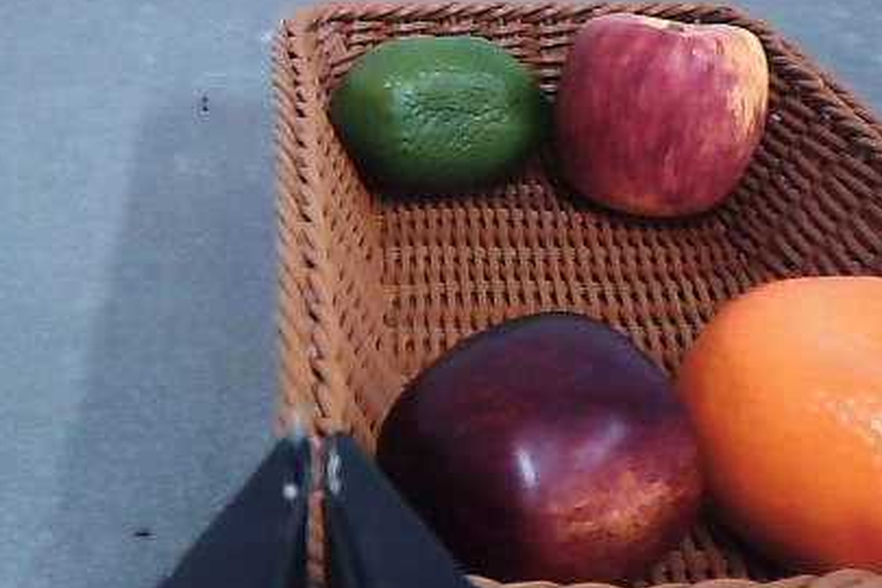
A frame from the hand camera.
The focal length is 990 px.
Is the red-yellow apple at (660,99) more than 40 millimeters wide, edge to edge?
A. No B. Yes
B

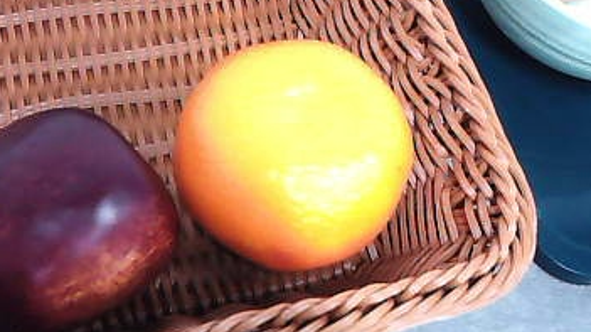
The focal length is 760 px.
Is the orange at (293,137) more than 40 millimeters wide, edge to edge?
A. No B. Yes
B

